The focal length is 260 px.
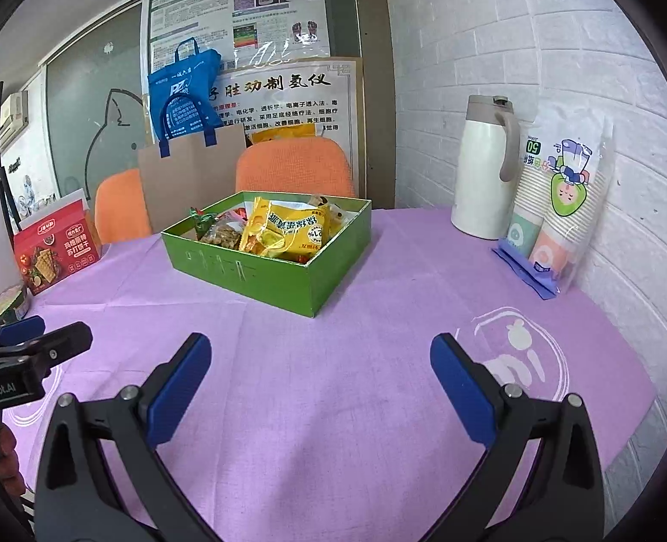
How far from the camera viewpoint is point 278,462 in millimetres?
155

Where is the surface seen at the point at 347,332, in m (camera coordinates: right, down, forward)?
(0.015, 0.064, 0.271)

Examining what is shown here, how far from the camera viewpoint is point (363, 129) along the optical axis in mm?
1006

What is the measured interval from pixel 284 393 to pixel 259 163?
69.7cm

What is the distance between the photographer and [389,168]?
109.6 cm

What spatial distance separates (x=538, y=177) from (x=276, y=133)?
3.184ft

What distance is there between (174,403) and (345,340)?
0.205m

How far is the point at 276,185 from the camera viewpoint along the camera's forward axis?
29.30 inches

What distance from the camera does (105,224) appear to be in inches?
31.50

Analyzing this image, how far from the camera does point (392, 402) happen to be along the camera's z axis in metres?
0.198

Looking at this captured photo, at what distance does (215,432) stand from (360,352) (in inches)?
6.04

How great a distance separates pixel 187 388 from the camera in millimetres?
79

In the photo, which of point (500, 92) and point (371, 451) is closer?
point (371, 451)

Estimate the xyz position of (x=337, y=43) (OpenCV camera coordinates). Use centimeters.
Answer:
(3.4, -90.9, 76.1)

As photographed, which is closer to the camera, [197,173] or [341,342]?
[341,342]

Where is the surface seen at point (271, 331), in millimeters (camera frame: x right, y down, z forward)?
(-67, 66, 276)

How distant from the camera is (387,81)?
86.7 centimetres

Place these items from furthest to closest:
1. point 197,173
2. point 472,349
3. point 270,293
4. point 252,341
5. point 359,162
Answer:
point 359,162 → point 197,173 → point 270,293 → point 252,341 → point 472,349

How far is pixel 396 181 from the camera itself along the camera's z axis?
111.3 cm

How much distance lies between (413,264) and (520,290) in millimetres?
167

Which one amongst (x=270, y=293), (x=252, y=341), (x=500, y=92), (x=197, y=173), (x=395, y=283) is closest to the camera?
(x=252, y=341)

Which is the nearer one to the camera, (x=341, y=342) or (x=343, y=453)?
(x=343, y=453)

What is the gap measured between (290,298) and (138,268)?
33.4 cm
